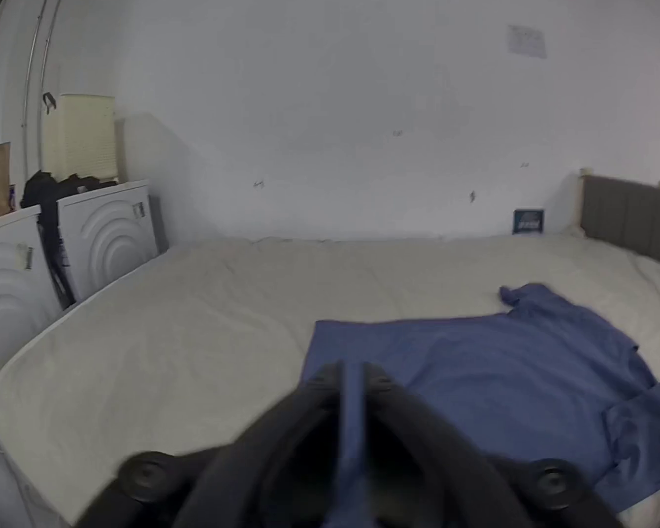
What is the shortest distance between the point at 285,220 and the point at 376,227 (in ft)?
1.372

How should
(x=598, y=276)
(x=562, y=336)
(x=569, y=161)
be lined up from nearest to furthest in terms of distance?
(x=562, y=336)
(x=598, y=276)
(x=569, y=161)

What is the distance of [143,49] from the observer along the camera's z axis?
1.050 meters

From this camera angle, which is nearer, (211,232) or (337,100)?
(337,100)

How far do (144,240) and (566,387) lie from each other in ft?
5.227

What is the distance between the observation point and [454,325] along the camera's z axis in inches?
20.82

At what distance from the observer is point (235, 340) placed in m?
0.537

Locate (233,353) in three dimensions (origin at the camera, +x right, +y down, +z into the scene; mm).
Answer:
(-183, 170, 499)

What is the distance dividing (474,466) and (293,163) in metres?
1.248

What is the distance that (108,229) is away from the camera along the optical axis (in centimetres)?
95.9

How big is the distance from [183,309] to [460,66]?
1.364 metres

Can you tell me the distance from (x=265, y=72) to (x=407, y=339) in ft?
4.002

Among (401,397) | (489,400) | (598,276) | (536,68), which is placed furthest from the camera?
(536,68)

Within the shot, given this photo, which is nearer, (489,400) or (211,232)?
(489,400)

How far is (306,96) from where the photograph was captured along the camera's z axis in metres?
1.066

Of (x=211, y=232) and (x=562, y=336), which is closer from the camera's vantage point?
(x=562, y=336)

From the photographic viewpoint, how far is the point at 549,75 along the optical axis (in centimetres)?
83.2

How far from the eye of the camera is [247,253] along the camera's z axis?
1.063 meters

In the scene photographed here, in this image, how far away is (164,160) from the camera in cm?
126.7

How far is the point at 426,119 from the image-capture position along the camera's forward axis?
3.376ft

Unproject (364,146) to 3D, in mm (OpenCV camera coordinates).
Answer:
(140, -499, 1110)

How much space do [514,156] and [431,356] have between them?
107.3 centimetres

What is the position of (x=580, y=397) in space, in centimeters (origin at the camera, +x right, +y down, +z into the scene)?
(38.1, 22.4, 28.6)
